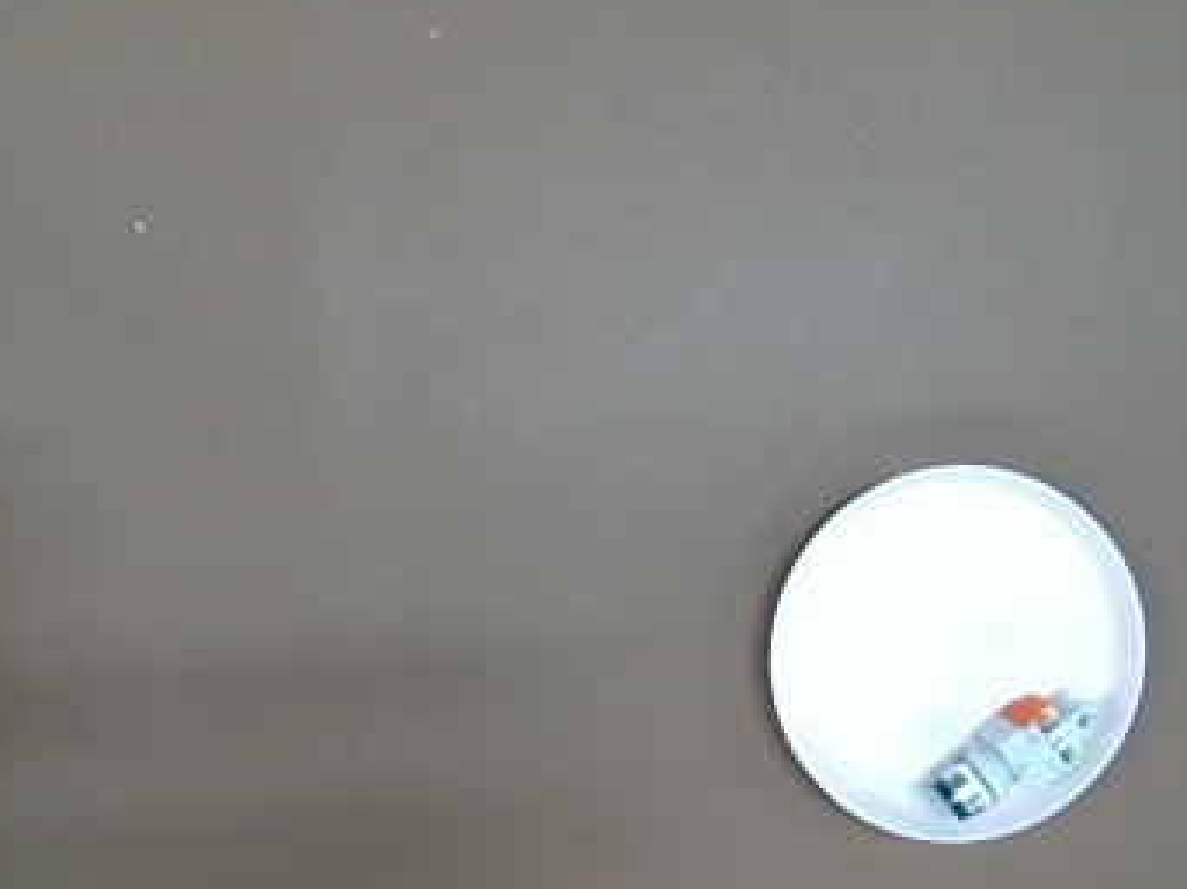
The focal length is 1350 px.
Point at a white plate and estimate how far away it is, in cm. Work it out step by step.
Position in the image: (959, 592)
Edge pixels: (957, 467), (957, 842)
Span in the image = 842 - 467 = 375 px
Physical span ~ 18.3 cm
Distance from the camera = focal length * physical span / span in the image = 1350 * 18.3 / 375 = 65.9 cm
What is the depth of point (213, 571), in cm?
65.4
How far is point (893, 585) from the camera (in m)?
0.658
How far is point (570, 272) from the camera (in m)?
0.646
